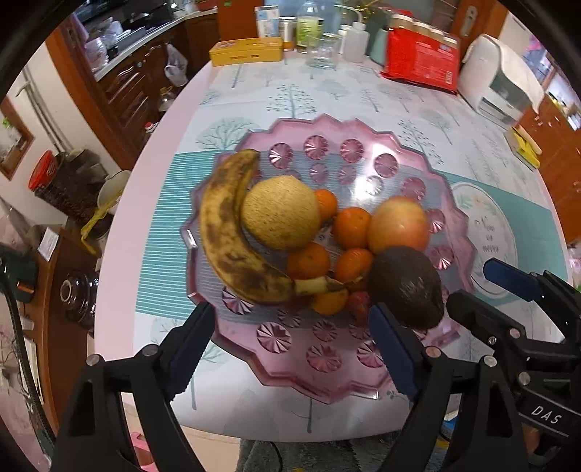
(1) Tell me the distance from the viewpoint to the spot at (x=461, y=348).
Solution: 7.8 inches.
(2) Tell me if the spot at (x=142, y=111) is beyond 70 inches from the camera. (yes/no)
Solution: No.
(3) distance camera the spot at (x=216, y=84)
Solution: 14.6 inches.
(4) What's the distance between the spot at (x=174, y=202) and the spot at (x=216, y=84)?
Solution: 12.3 inches.
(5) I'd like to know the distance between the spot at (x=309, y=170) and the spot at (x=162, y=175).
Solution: 8.2 inches.
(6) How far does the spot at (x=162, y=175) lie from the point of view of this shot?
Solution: 10.8 inches.
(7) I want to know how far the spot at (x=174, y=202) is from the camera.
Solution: 10.1 inches.
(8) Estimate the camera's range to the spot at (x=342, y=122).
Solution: 8.9 inches.
